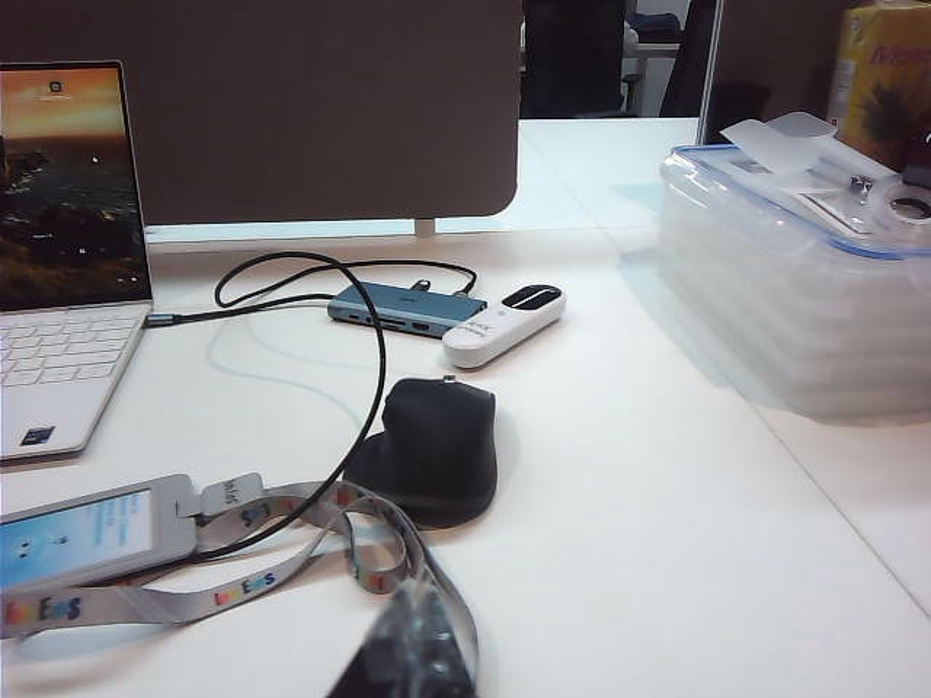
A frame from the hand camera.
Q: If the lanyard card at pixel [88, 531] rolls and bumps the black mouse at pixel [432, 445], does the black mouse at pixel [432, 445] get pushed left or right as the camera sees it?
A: right
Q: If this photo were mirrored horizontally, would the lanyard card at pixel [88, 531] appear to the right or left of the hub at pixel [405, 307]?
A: right
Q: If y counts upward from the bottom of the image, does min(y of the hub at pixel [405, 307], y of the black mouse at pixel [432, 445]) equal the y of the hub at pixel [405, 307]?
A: no
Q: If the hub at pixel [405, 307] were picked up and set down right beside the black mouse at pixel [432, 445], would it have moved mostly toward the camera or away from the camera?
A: toward the camera
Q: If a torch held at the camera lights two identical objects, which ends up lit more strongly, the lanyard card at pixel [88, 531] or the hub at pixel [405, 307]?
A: the lanyard card
